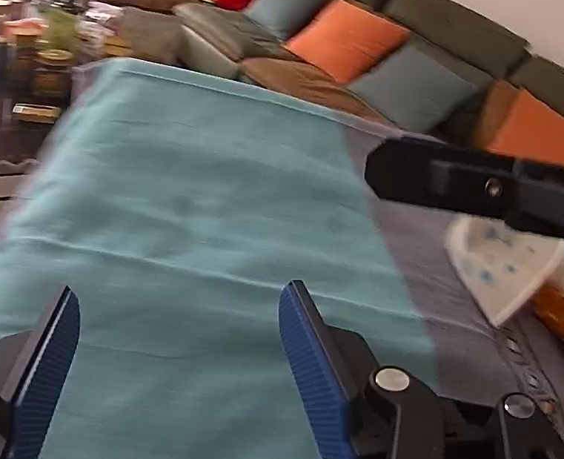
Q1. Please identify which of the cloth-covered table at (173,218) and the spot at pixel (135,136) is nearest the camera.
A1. the cloth-covered table at (173,218)

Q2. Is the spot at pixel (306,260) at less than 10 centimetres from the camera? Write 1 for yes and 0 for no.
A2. 0

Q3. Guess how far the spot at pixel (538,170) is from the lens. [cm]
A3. 16.2 centimetres

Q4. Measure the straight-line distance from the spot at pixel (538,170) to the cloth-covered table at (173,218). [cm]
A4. 19.2 centimetres

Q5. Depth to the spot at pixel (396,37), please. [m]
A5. 1.899 metres

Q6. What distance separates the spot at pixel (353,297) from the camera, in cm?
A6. 25.9 centimetres

